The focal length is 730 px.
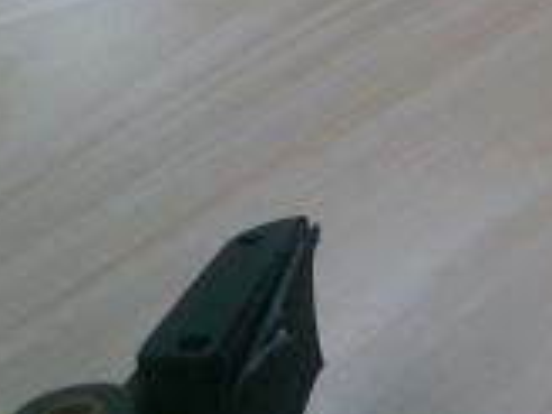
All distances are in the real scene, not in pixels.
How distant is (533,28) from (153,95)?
0.11 m

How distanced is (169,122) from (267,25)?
0.133ft

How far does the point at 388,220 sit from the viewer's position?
0.17 m

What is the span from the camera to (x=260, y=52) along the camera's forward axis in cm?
19.6

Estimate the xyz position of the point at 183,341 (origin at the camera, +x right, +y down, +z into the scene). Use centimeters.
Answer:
(-0.8, 1.3, 7.3)

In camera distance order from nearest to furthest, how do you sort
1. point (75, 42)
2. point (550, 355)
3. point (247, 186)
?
point (550, 355) < point (247, 186) < point (75, 42)

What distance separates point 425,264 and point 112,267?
66mm

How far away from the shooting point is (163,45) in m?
0.20

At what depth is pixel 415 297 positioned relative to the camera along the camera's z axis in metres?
0.16

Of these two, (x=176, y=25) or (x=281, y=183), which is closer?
(x=281, y=183)

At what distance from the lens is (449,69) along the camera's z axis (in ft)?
0.63

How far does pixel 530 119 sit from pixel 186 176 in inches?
3.43

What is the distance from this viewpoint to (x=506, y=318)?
152 millimetres

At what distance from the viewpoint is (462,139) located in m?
0.18

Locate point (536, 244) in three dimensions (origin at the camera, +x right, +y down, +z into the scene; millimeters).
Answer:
(60, 9, 162)

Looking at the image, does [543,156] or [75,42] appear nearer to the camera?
[543,156]

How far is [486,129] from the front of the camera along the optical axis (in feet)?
0.59

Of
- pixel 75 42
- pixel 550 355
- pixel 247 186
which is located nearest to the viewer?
pixel 550 355

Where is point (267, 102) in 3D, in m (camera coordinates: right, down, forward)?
(-0.001, -0.026, 0.186)

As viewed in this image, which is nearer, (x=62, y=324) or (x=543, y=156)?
(x=62, y=324)

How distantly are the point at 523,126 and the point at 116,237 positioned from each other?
0.10 meters

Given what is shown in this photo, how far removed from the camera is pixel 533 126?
0.18 metres
